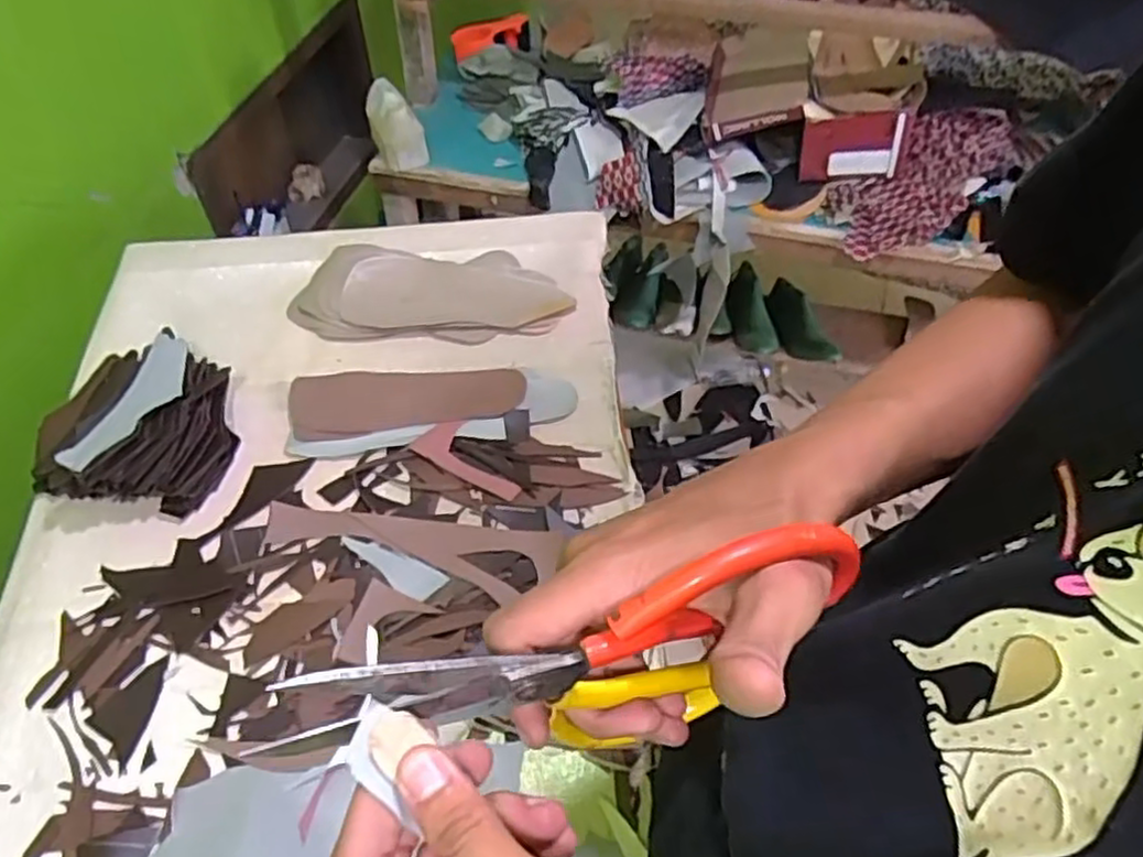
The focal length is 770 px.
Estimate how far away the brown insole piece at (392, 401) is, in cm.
82.4
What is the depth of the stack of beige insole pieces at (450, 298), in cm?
89.6
